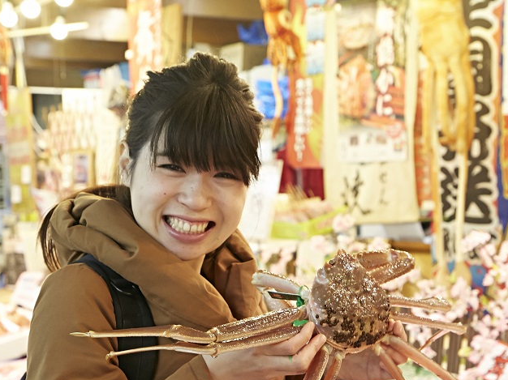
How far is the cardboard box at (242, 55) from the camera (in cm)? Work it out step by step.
Endpoints: (218, 54), (265, 59)
Physical span ≈ 31.8 cm
Apparent span = √((265 - 218)² + (59 - 54)²) = 47 px
Focal length ≈ 700 px
Distance from the camera = focal length × physical span / apparent span = 700 × 31.8 / 47 = 473.6 cm
